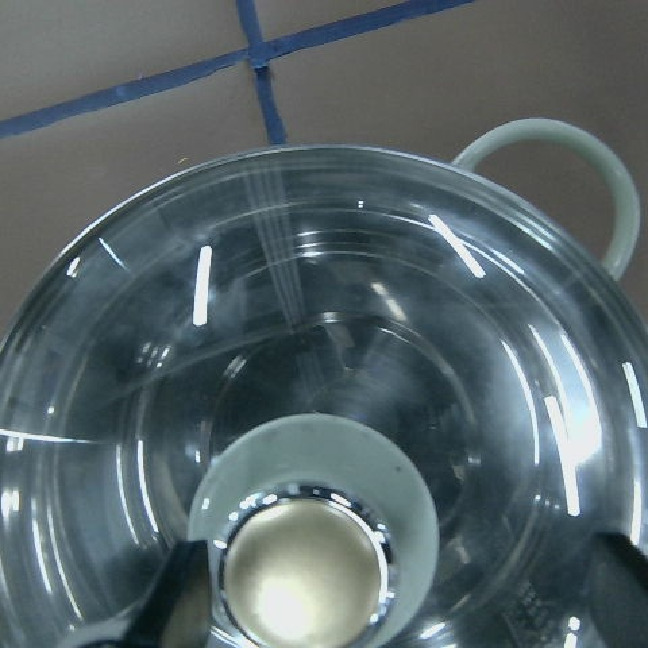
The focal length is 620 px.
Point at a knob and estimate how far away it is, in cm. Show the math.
Position in the image: (305, 569)
Endpoints: (222, 573), (386, 573)
Span in pixels = 386 - 222 = 164 px
Actual span ≈ 3.9 cm
Depth = focal length * actual span / span in pixels = 620 * 3.9 / 164 = 14.7 cm
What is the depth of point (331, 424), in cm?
17.5
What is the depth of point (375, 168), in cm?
21.1
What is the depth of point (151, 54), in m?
0.344
